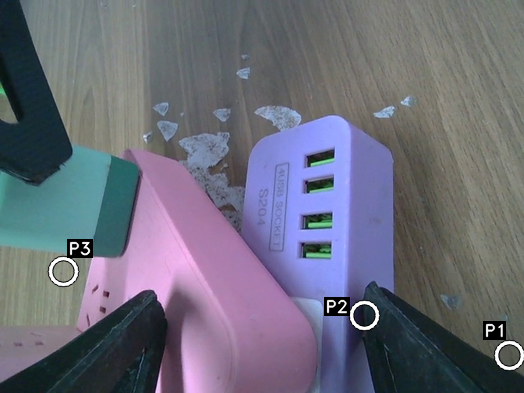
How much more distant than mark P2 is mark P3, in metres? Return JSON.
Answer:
{"value_m": 0.105}
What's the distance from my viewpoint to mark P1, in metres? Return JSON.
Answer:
{"value_m": 0.109}
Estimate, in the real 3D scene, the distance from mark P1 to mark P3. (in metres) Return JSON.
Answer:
{"value_m": 0.228}
